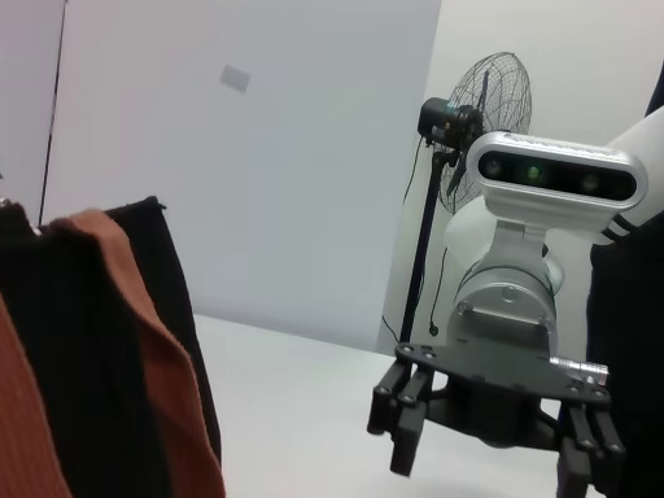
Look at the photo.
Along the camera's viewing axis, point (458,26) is 92.6 in out.
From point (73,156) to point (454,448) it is 20.4 in.
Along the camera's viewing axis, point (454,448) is 25.4 in out.
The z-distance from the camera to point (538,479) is 24.3 in.
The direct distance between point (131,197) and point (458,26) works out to 67.2 in.
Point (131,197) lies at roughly 34.3 in from the camera.
